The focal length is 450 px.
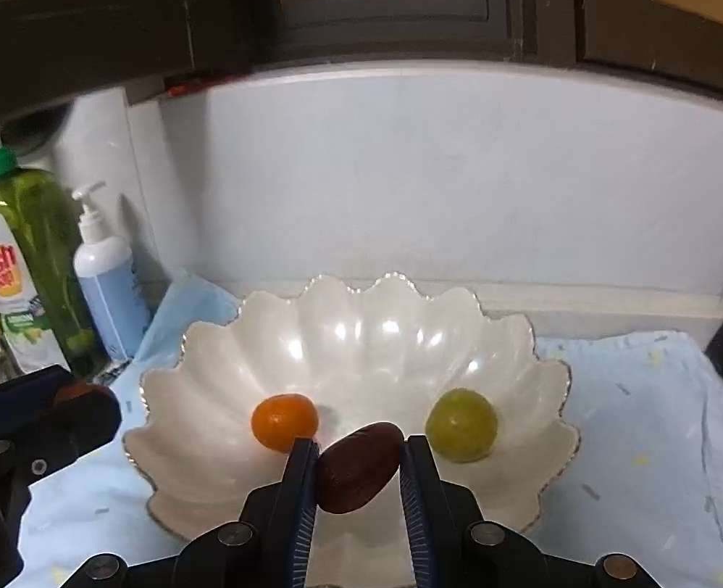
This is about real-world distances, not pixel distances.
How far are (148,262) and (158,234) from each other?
1.49 inches

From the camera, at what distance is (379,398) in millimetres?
350

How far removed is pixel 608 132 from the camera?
1.032 feet

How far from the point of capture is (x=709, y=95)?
319mm

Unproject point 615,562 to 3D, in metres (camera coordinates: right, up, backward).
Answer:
(0.047, -0.048, -0.062)

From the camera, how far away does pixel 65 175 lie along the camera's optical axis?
39.5 centimetres

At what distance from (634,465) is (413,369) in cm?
19.5

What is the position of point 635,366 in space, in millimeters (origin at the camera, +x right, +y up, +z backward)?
(242, -59, -337)

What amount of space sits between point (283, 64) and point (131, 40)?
163 mm

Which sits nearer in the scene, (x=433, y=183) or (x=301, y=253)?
(x=433, y=183)

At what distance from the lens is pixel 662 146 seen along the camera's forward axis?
30.9cm

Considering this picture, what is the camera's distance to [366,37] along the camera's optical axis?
434 mm

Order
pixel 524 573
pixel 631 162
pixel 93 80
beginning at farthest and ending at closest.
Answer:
pixel 631 162
pixel 93 80
pixel 524 573

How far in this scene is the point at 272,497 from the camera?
0.297 feet

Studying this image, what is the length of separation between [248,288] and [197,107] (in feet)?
0.603

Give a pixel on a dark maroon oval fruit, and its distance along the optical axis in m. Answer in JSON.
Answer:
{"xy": [357, 468], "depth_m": 0.113}

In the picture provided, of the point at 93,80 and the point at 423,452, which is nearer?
the point at 423,452

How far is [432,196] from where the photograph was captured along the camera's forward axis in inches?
14.52
